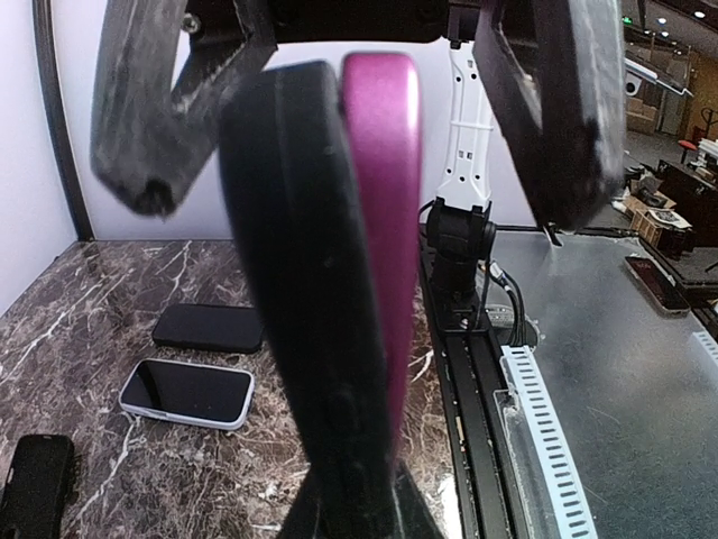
Distance from the fingertips to the black phone case at pixel (51,468): 37.5 centimeters.
